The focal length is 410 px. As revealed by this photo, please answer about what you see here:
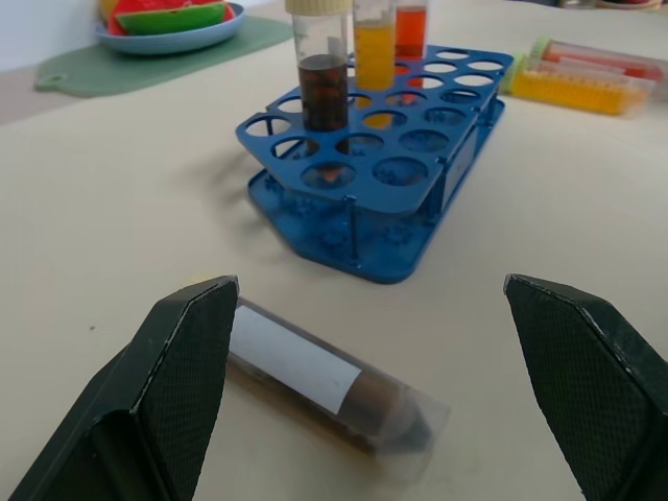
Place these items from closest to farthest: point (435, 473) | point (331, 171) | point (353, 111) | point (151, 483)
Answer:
point (151, 483) → point (435, 473) → point (331, 171) → point (353, 111)

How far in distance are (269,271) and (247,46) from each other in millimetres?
424

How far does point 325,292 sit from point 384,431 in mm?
82

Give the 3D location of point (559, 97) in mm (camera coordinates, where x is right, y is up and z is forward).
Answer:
(199, 138, 360)

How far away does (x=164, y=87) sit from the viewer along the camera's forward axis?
17.46 inches

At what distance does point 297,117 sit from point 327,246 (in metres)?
0.090

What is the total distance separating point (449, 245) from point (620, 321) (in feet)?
0.524

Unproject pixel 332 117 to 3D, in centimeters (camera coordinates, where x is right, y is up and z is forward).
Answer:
(-0.1, 7.9, 23.8)

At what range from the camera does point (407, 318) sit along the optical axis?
0.629 ft

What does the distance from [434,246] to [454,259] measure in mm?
14

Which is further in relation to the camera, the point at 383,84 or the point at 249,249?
the point at 383,84

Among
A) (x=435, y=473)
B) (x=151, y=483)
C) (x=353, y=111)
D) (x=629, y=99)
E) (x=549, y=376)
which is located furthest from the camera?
(x=629, y=99)

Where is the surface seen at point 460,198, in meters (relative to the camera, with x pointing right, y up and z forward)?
(0.080, 0.034, 0.261)

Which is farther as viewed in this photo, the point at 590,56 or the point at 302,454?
the point at 590,56

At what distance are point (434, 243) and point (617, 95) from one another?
242 millimetres

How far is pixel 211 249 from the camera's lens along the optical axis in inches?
9.33

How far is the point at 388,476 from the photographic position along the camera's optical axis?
0.461 feet

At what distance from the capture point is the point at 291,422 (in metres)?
0.157

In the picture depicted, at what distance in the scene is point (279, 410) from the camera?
16.1 cm

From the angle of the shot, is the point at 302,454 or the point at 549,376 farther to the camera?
the point at 302,454

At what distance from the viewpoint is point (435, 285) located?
0.679 feet

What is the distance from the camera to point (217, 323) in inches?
3.48

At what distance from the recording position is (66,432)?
55 mm
